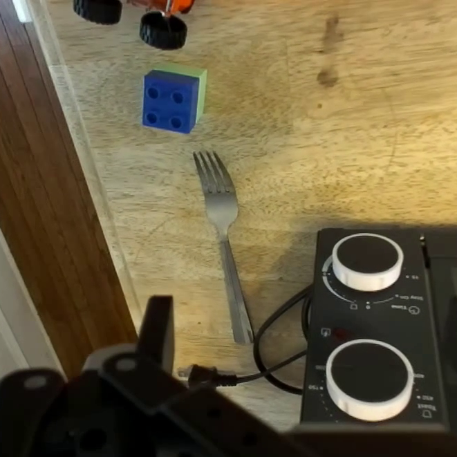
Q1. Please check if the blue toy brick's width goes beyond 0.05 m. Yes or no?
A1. No.

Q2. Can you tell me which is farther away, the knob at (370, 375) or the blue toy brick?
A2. The blue toy brick.

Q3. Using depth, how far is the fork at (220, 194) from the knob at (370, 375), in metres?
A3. 0.198 m.

